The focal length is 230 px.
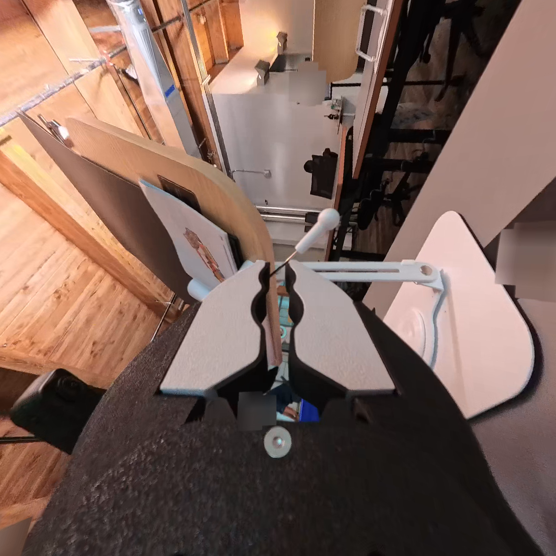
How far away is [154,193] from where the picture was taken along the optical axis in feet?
0.59

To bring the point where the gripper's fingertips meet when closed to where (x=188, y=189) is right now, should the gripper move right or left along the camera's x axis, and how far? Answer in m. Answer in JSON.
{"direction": "left", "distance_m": 0.058}

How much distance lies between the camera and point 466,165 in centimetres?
20.5

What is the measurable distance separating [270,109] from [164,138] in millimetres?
1983

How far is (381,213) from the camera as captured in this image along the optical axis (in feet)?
11.02

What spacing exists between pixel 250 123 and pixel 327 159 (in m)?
2.64

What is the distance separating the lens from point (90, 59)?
84.50 inches

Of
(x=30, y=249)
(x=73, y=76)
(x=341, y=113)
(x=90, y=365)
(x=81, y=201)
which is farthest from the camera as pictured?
(x=341, y=113)

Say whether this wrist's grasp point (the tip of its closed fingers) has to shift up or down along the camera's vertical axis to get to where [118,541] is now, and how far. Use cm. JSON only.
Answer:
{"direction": "down", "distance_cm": 5.1}

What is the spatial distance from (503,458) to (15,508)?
3.73 meters

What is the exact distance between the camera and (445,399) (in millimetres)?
61

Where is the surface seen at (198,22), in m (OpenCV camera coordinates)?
(-1.434, -4.592, 4.192)

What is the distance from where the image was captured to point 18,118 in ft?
6.50

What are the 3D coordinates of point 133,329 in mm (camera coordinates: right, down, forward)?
(-2239, 805, 3610)

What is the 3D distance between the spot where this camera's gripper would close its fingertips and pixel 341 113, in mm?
4262

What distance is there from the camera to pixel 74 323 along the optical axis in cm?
269.3

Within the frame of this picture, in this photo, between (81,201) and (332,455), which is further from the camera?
(81,201)

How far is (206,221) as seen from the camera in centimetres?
15.4

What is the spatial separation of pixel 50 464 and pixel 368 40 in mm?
4525

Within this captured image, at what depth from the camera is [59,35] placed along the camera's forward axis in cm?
204.7

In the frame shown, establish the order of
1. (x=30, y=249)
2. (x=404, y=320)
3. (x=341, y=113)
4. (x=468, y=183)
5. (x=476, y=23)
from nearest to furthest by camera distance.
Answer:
(x=468, y=183) < (x=404, y=320) < (x=476, y=23) < (x=30, y=249) < (x=341, y=113)

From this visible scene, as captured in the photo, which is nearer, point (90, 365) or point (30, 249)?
point (30, 249)

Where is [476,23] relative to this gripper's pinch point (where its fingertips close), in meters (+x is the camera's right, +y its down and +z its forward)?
(1.244, -1.587, 1.316)

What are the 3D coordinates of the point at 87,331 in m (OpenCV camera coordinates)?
(-2.330, 0.653, 2.851)

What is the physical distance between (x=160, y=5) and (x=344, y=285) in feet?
16.12

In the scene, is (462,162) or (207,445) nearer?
(207,445)

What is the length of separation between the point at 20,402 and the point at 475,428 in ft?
1.02
